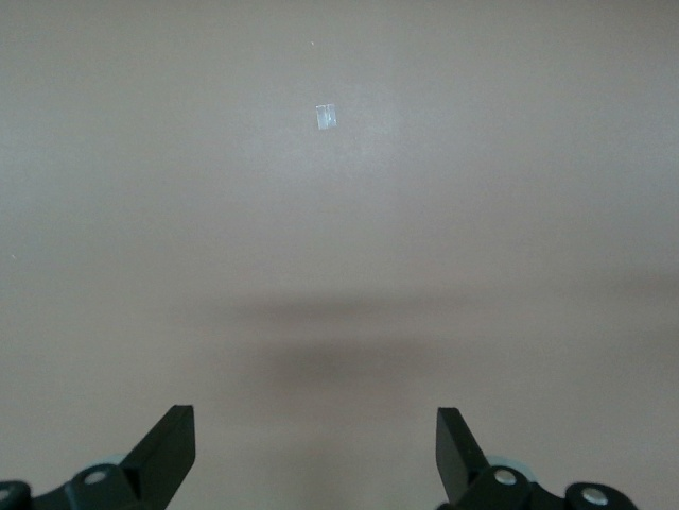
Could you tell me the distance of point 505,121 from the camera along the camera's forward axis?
0.534 meters

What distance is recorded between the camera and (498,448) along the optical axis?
0.600 metres

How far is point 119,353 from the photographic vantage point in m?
0.585

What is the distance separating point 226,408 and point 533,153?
1.818ft

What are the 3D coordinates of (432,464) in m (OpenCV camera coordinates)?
(0.132, 0.303, 0.604)

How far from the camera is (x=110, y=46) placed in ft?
1.721

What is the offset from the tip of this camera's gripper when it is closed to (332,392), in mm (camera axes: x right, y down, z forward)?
(-4, 129, 427)

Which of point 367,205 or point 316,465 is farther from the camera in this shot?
point 316,465

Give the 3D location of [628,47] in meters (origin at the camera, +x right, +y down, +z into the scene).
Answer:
(0.364, -0.270, 0.520)

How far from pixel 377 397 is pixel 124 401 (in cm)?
36.8

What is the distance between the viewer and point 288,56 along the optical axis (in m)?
0.525

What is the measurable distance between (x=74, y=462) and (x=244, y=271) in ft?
1.290

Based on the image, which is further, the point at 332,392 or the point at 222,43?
the point at 332,392

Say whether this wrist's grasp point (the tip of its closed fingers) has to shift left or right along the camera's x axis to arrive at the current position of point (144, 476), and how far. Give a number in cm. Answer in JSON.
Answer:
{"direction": "left", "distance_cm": 4.6}

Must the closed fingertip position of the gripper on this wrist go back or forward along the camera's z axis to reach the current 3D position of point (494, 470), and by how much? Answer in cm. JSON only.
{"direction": "back", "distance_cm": 5.6}

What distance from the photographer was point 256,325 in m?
0.577

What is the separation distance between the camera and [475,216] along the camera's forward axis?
552mm

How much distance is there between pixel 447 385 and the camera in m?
0.587

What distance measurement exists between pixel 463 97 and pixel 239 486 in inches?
25.11

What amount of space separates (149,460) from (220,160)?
480mm

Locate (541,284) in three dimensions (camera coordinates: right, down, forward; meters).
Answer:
(0.274, 0.034, 0.565)

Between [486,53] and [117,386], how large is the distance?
0.683m

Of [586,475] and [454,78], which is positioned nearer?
[454,78]

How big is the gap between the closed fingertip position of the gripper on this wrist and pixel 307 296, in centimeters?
40.8

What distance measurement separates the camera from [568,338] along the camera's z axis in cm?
57.6
